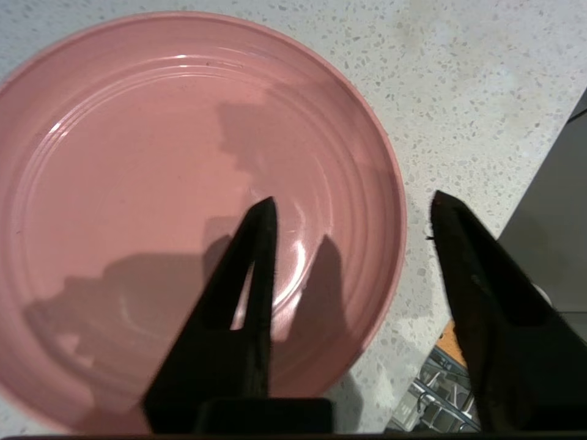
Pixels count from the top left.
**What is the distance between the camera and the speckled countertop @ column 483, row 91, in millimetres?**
~232mm

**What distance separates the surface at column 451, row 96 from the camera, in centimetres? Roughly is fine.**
~23cm

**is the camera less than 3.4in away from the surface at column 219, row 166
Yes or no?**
no

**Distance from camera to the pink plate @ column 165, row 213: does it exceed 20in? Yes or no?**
no

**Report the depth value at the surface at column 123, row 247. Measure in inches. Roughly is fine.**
~8in

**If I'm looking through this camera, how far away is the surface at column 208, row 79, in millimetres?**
~214mm

